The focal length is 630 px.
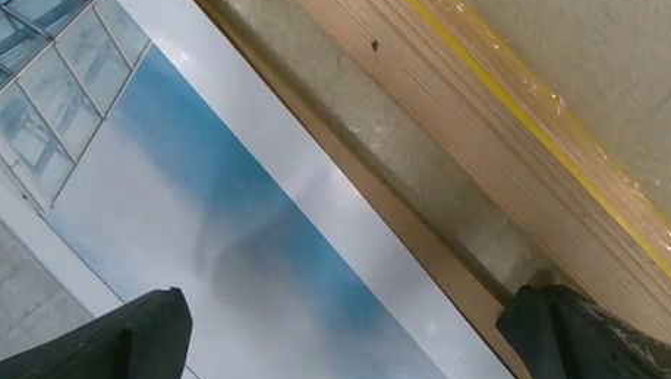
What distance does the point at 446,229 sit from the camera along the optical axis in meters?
0.14

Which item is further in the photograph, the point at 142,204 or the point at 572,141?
the point at 142,204

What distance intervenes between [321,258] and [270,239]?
0.044 ft

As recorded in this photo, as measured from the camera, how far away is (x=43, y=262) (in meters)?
0.18

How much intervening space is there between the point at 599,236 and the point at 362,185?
54mm

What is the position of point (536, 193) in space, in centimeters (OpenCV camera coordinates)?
(4.4, 0.1, 13.4)

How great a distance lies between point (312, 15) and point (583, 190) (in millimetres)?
68

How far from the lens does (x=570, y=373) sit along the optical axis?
12.0cm

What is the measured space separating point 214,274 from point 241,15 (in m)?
0.07

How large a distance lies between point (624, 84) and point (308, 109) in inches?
2.66

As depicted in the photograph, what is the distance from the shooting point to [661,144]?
0.12 metres

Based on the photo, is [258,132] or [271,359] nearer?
[258,132]

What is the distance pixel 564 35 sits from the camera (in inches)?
4.83

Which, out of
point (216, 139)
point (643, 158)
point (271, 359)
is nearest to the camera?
point (643, 158)

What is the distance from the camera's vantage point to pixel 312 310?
162 millimetres

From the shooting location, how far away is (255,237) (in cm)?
15.8

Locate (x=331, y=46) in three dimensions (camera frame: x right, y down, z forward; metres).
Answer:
(0.000, -0.031, 0.135)

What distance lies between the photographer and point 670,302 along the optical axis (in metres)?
0.14

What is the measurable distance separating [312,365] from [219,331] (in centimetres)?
2.7

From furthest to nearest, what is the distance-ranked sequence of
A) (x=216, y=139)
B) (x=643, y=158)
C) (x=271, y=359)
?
1. (x=271, y=359)
2. (x=216, y=139)
3. (x=643, y=158)

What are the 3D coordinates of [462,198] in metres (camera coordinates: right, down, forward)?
(0.029, 0.002, 0.141)

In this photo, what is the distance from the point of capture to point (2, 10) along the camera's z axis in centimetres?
15.1

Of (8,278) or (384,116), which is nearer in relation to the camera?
(384,116)
